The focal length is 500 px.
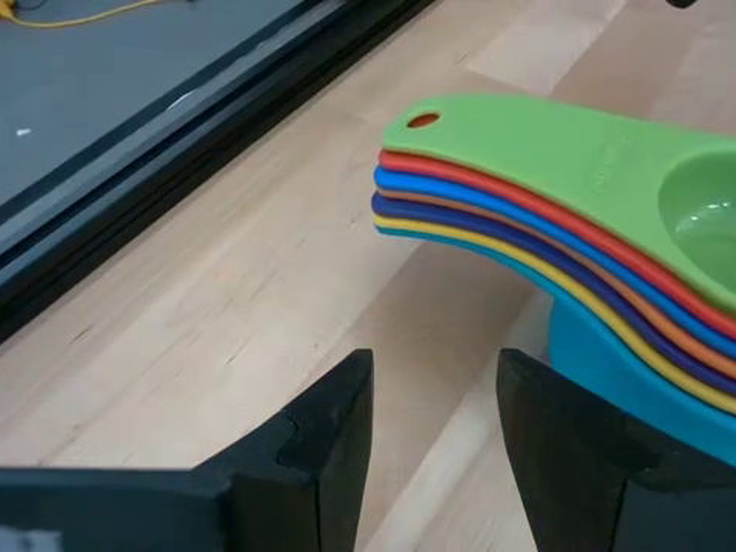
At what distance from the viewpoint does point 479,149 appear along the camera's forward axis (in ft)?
0.434

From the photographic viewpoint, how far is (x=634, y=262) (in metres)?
0.106

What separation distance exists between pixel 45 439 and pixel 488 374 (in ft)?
0.474

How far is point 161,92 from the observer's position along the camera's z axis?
1.725 m

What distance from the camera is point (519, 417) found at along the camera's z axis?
0.090 meters

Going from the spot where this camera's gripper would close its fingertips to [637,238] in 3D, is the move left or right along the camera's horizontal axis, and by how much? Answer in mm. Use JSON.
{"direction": "right", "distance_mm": 44}

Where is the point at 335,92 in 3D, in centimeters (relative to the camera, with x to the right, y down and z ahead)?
(-1.7, -9.5, 25.8)

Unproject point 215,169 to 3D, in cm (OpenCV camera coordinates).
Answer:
(-6.8, -4.8, 22.6)

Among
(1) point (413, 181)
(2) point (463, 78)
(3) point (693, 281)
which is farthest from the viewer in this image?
(2) point (463, 78)

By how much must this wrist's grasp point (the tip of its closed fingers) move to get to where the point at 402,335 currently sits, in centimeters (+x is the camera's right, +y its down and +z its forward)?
(-0.2, 0.1, 6.7)

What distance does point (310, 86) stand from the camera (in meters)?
0.253

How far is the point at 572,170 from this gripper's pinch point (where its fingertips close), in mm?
60

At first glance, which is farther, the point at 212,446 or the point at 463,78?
the point at 463,78

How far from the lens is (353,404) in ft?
0.256

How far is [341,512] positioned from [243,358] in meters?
0.109

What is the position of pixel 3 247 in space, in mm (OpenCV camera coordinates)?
(-128, -10, 178)

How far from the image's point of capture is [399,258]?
0.195 metres

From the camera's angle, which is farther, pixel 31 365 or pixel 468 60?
pixel 468 60

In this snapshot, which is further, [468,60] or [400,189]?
[468,60]

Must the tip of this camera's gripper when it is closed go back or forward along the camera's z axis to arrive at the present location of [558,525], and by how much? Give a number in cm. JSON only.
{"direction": "back", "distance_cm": 3.4}

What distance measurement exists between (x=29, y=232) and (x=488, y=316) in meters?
0.168

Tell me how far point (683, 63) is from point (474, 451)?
243 mm

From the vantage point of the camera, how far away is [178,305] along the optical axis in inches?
7.37

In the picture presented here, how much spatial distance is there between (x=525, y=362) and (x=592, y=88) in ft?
0.690

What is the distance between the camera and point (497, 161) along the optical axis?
5.02 inches

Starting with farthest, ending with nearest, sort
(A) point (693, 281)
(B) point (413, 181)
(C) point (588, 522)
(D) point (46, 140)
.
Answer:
(D) point (46, 140) → (B) point (413, 181) → (A) point (693, 281) → (C) point (588, 522)

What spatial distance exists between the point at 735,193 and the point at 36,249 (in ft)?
0.725
